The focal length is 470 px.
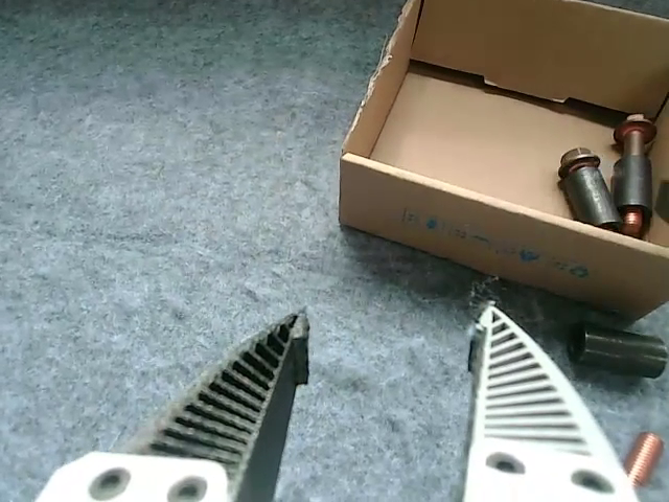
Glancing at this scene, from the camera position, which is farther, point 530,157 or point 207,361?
point 530,157

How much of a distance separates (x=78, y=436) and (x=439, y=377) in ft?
0.510

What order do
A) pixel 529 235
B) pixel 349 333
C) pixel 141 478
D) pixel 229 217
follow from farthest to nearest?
pixel 229 217, pixel 349 333, pixel 529 235, pixel 141 478

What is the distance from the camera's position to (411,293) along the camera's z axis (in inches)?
9.04

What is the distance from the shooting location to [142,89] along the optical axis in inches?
11.98

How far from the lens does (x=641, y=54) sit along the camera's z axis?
260mm

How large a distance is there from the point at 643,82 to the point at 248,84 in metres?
0.234

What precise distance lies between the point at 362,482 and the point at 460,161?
0.175 metres

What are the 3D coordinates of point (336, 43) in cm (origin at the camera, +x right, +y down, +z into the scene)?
(0.2, -14.2, 32.5)

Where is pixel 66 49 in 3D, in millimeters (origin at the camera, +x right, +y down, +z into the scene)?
(-184, -138, 326)

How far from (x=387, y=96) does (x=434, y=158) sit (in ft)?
0.144

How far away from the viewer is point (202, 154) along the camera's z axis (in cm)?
27.6

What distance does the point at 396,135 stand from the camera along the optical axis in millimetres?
279

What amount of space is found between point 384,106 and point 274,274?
113mm

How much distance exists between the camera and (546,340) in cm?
21.7

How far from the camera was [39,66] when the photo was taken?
0.317 meters

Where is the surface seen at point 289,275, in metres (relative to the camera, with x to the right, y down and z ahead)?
(-0.022, 0.013, 0.235)

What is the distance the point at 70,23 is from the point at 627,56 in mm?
367

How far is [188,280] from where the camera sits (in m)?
0.235

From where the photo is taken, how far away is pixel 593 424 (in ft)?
0.276

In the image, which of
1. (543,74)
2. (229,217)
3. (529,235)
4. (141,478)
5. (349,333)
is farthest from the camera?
(543,74)

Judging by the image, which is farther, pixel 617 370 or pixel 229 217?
pixel 229 217
